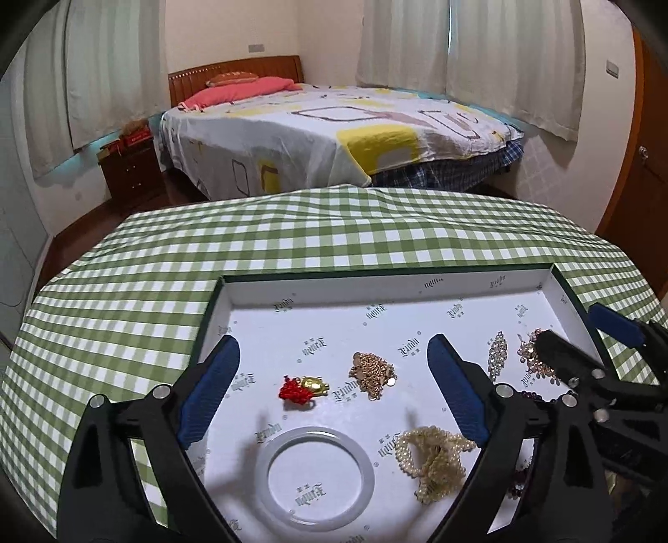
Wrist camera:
Camera-to-point 542,330 range? Roughly is fine. Reply in plain English.
0.18 meters from the camera.
Along the viewing direction, how far away is the bed located at 334,138? Roughly is fine. Reply in plain English.
Looks like 0.39 meters.
Which one is more in the foreground, the shallow white tray located at 376,288 or point 447,202? Reply in plain English.
The shallow white tray located at 376,288 is closest.
Less than 0.3 meters from the camera: is that where the red tassel located at 295,392 is?
yes
does the camera sit more than 0.3 meters from the crystal brooch located at 497,355
no
Compute the norm of the vector from point 447,202 to the bed located at 334,138. Roughly is fine. Reply in plain English.
Straight line: 0.22 meters.
Need depth of point 322,62 from the camera. Roughly is fine. Reply in plain English.
Its depth is about 1.87 meters.
